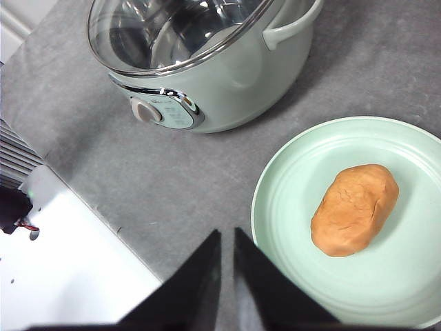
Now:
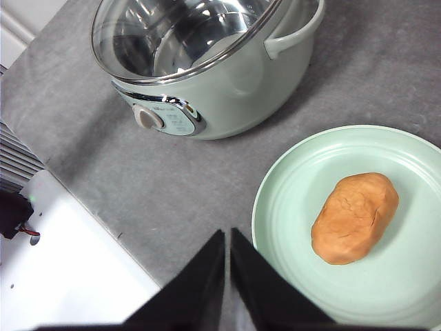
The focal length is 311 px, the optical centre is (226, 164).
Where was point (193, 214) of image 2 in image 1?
[192, 207]
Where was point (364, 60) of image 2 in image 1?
[364, 51]
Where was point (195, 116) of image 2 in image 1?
[193, 109]
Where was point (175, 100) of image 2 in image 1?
[173, 92]
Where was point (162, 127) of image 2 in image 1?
[161, 120]
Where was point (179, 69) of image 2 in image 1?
[177, 61]
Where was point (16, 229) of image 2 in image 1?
[16, 224]
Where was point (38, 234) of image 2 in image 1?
[38, 229]
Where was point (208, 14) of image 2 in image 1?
[206, 5]
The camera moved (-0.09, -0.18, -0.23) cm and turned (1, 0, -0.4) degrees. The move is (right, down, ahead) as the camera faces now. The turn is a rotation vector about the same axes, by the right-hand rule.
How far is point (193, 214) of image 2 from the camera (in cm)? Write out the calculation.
In image 1: (192, 207)
Lens distortion: small
Corrected for the turn = (192, 207) rotated by (-1, 0, 0.4) degrees = (192, 212)
Disparity in y = 212 - 214 = -2 px, too small to triangulate
Depth by eye ~ 38.3 cm
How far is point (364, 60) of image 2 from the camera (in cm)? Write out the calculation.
In image 1: (364, 51)
Lens distortion: small
Corrected for the turn = (364, 51) rotated by (-1, 0, 0.4) degrees = (364, 58)
Disparity in y = 58 - 60 = -2 px, too small to triangulate
Depth by eye ~ 38.1 cm
